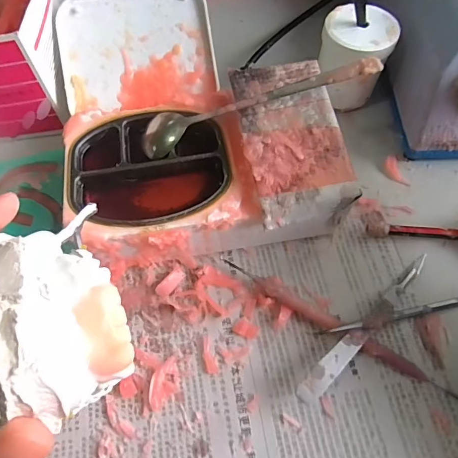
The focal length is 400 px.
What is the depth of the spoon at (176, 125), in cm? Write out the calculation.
Edge pixels: (143, 149), (376, 57)
True size parallel to the image plane: about 17.7 cm
Size in pixels = sqrt((376 - 143)^2 + (149 - 57)^2) = 251 px
Depth = focal length * true size / size in pixels = 400 * 17.7 / 251 = 28.2 cm
